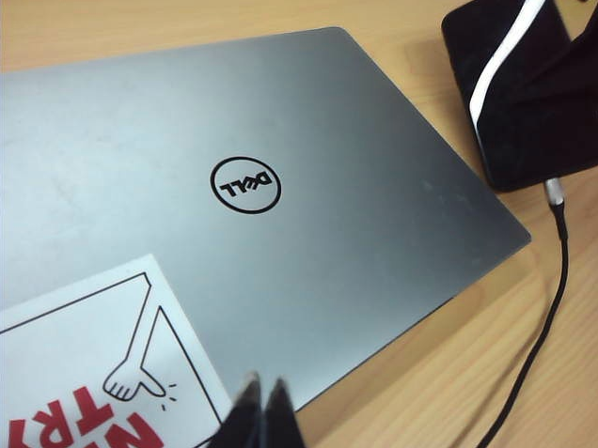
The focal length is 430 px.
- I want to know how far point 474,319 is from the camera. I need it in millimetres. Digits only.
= 261
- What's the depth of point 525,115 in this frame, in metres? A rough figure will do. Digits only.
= 0.31
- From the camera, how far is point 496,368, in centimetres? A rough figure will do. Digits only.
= 25
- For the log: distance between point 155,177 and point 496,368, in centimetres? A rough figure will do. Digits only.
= 22
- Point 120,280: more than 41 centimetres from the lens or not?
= No
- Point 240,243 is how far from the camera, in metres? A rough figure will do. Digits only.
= 0.22
